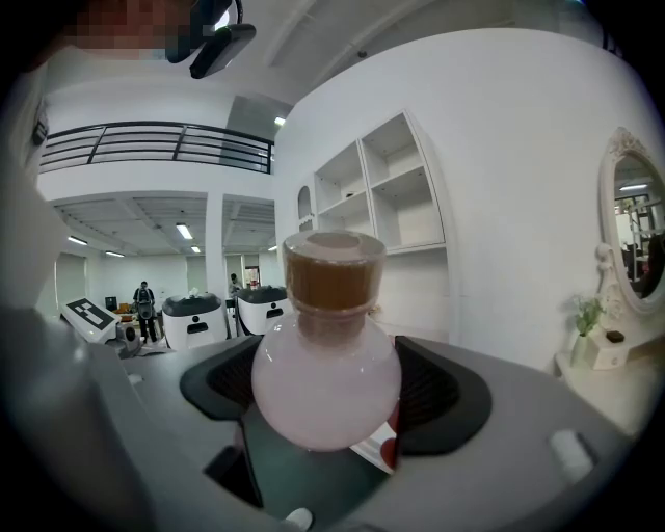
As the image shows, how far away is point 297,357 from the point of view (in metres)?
0.067

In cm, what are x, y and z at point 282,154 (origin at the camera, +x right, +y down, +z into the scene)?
(-88.3, -191.9, 235.4)

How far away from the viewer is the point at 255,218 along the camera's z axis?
3.630 meters

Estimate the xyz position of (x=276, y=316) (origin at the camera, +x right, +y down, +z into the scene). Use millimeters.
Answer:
(-611, 577, 1622)

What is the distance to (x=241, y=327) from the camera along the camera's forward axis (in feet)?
4.972

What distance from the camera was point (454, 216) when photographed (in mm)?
670

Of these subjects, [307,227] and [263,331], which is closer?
[307,227]

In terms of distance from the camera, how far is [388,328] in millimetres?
1044

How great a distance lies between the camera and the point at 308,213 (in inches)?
48.19

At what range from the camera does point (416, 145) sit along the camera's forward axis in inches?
30.13

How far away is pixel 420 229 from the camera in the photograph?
2.700 ft

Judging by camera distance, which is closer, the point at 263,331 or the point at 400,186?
the point at 400,186

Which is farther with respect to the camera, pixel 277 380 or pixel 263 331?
pixel 263 331

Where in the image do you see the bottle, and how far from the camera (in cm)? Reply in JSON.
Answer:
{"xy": [324, 379], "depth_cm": 6.2}

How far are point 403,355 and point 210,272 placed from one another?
2.497 metres

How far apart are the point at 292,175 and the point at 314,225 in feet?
4.730

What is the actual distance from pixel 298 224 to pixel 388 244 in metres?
0.819
